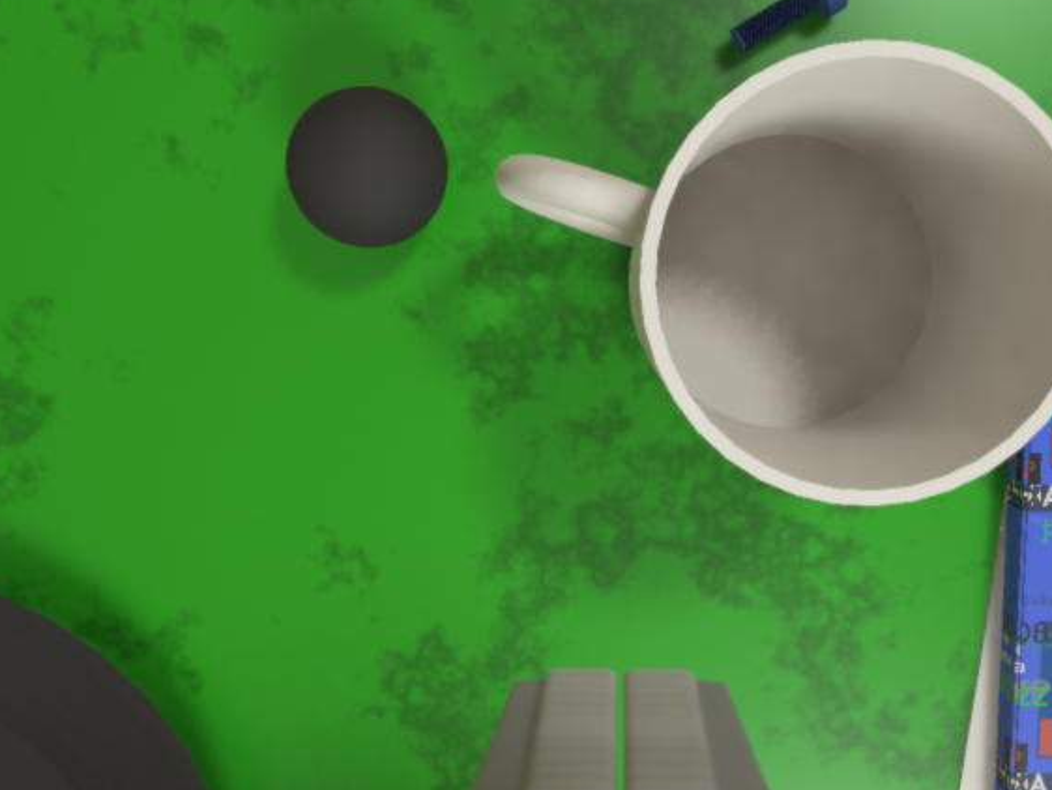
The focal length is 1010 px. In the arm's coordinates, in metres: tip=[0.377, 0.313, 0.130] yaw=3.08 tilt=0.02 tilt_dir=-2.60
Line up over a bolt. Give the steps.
Bolt: at (796, 4)
Going straight down, the gripper lands at: (611, 463)
Offset right in the image ≈ 0.052 m
Offset up in the image ≈ 0.129 m
Image right, in the arm's axes = (cos(yaw), sin(yaw)) = (cos(3.08), sin(3.08)) = (-0.998, 0.062)
Image up, in the arm's axes = (-sin(yaw), cos(yaw)) = (-0.062, -0.998)
Move = offset right × image right + offset up × image up = 0.052 × (-0.998, 0.062) + 0.129 × (-0.062, -0.998) = (-0.060, -0.126) m
Target = tip + move = (0.377, 0.313) + (-0.060, -0.126) = (0.317, 0.187) m
Distance to move = √((-0.060)² + (-0.126)²) = 0.140 m
Already lined up (within 0.02 m)? 0.140 ≥ 0.02, so no
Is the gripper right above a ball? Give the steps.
Ball: at (365, 167)
Going straight down, the gripper lands at: (611, 463)
Offset right in the image ≈ -0.060 m
Offset up in the image ≈ 0.082 m
Image right, in the arm's axes = (cos(yaw), sin(yaw)) = (cos(3.08), sin(3.08)) = (-0.998, 0.062)
Image up, in the arm's axes = (-sin(yaw), cos(yaw)) = (-0.062, -0.998)
Move = offset right × image right + offset up × image up = -0.060 × (-0.998, 0.062) + 0.082 × (-0.062, -0.998) = (0.055, -0.086) m
Target = tip + move = (0.377, 0.313) + (0.055, -0.086) = (0.432, 0.227) m
Distance to move = √(0.055² + (-0.086)²) = 0.102 m
Lined up (within 0.02 m)? 0.102 ≥ 0.02, so no
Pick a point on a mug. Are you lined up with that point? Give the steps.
Mug: at (856, 268)
Going straight down, the gripper lands at: (611, 463)
Offset right in the image ≈ 0.072 m
Offset up in the image ≈ 0.058 m
Image right, in the arm's axes = (cos(yaw), sin(yaw)) = (cos(3.08), sin(3.08)) = (-0.998, 0.062)
Image up, in the arm's axes = (-sin(yaw), cos(yaw)) = (-0.062, -0.998)
Move = offset right × image right + offset up × image up = 0.072 × (-0.998, 0.062) + 0.058 × (-0.062, -0.998) = (-0.075, -0.053) m
Target = tip + move = (0.377, 0.313) + (-0.075, -0.053) = (0.302, 0.260) m
Distance to move = √((-0.075)² + (-0.053)²) = 0.092 m
Lined up (within 0.02 m)? 0.092 ≥ 0.02, so no
